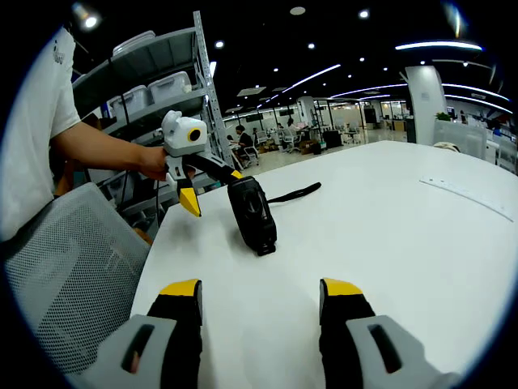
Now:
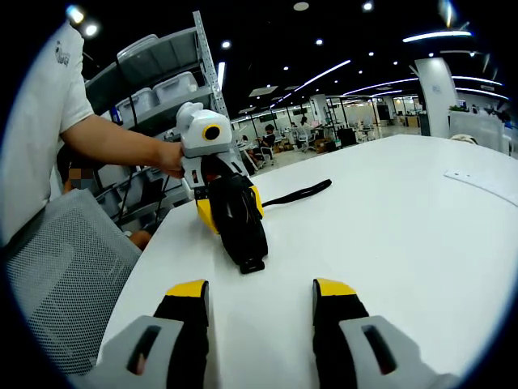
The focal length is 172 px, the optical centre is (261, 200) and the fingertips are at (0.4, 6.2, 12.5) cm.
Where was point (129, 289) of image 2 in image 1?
[143, 282]
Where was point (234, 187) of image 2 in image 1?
[250, 189]
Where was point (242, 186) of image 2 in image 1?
[256, 188]
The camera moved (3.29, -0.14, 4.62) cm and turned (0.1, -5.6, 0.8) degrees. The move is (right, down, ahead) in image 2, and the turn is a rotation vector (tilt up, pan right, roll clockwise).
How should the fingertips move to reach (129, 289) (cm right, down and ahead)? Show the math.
In image 1: (143, 282)
Lens distortion: too large to triangulate
Depth ≈ 16.0 cm
Right of the camera ≈ -18.2 cm
Down from the camera ≈ 12.3 cm
Offset = (right, down, depth) - fingertips = (-18.2, 12.3, 16.0) - (0.4, 6.2, 12.5) = (-18.6, 6.1, 3.5) cm
Would closing now pinch that exact spot? no
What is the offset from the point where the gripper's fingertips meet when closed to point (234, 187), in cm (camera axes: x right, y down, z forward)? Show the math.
In image 1: (250, 189)
Lens distortion: small
With the camera's turn undone = (250, 189) rotated by (-0.1, 5.6, -0.8) degrees = (267, 189)
Shift in x = 267 - 234 = 33 px
Pixels from centre = 267 - 261 = 6 px
Depth = (focal length · move right - pixels from centre · move ahead) / shift = (172 · 3.29 - 6 · 4.62) / 33 = (565.88 - 27.72) / 33 = 538.16 / 33 = 16.3 cm
Right of the camera = (x - centre x) · depth / focal length = (234 - 261) · 16.3 / 172 = -2.6 cm
Down from the camera = (y - centre y) · depth / focal length = (187 - 200) · 16.3 / 172 = -1.2 cm
Offset = (right, down, depth) - fingertips = (-2.6, -1.2, 16.3) - (0.4, 6.2, 12.5) = (-3.0, -7.4, 3.8) cm
Would closing now pinch that exact spot? no
